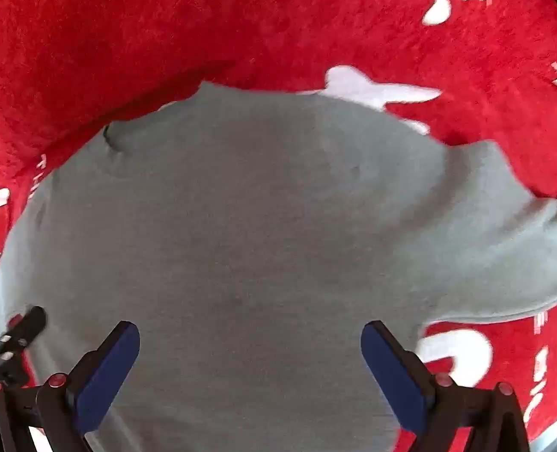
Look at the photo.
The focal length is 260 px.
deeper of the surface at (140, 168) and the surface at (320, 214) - The surface at (140, 168).
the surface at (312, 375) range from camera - 14.6 centimetres.
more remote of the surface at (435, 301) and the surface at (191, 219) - The surface at (191, 219).
